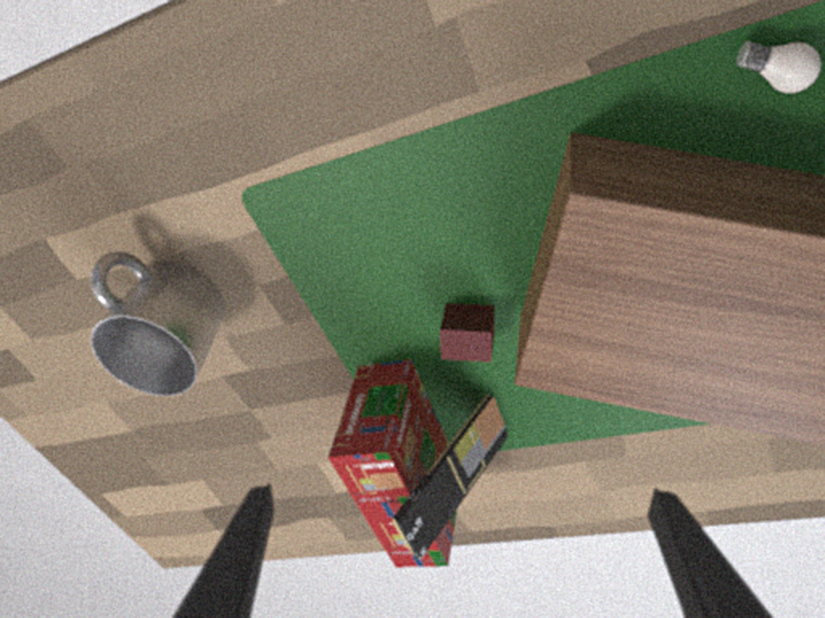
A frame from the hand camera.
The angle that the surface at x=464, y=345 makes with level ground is 0°.
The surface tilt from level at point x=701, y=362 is 0°.
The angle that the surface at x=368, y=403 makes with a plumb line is 0°.
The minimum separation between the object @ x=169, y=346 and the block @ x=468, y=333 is 6.5 inches.
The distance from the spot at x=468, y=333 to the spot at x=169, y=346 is 9.2 inches.
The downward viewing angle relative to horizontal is 49°.
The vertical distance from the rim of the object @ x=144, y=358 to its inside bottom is 2.3 inches.
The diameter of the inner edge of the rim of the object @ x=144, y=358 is 2.9 inches.
